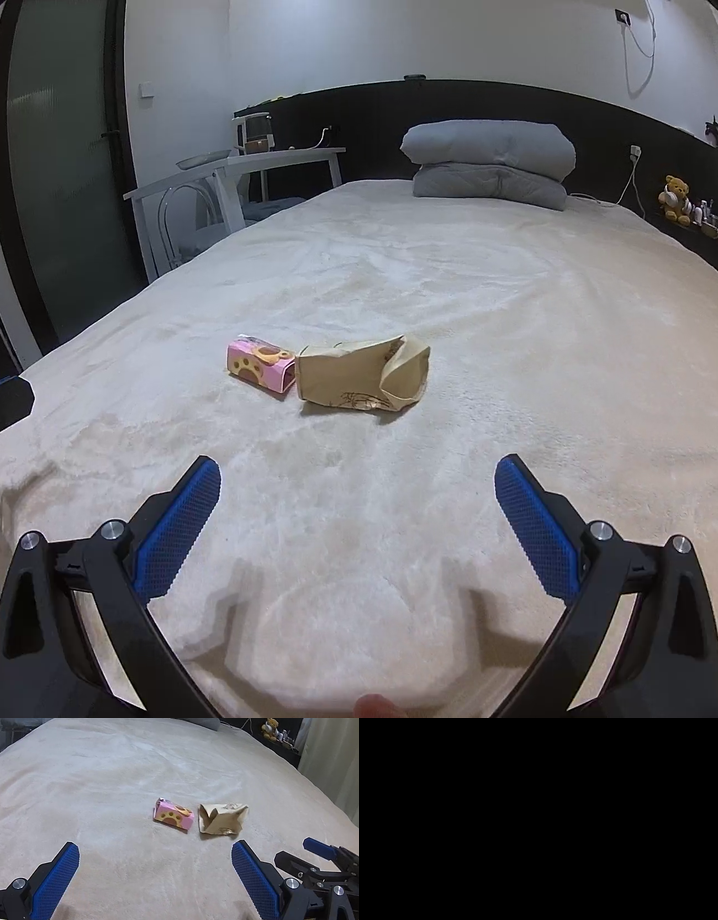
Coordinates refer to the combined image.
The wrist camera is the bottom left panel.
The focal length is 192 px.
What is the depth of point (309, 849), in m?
0.201
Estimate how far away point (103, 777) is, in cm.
37.6
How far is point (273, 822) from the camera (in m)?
0.371
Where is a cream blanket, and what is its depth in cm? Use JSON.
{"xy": [93, 770], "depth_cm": 39.4}
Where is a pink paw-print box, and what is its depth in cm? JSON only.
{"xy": [173, 819], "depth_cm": 29.2}
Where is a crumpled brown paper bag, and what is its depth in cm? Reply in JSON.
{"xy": [221, 819], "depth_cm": 28.4}
